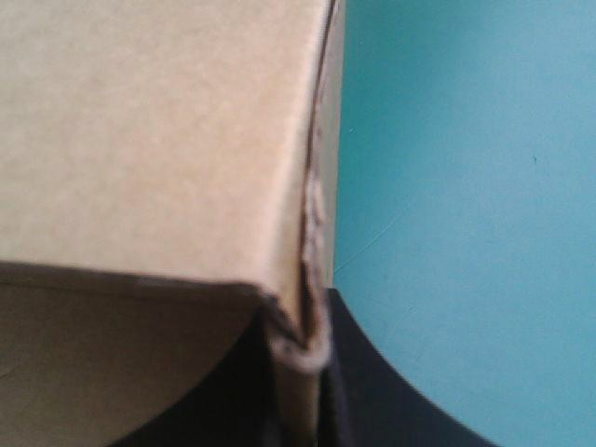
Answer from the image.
Question: How far off is pixel (455, 142) from whoever took this picture?
Answer: I'd say 11 inches.

Question: How far does pixel (424, 235) lie from the point of view of this shot?
Answer: Close to 10 inches.

Question: Report the point-to-point distance between pixel (455, 142) and pixel (424, 235).
Answer: About 3 inches apart.

Question: Is pixel (412, 47) more in the foreground than pixel (470, 268)?
Answer: No.

Question: Give me the range from the camera to pixel (587, 296).
Answer: 9 inches, roughly.

Question: What distance is pixel (368, 390) from the camera at?
Answer: I'd say 3 inches.

Question: What depth does the camera see pixel (471, 413) at?
Answer: Estimated at 8 inches.

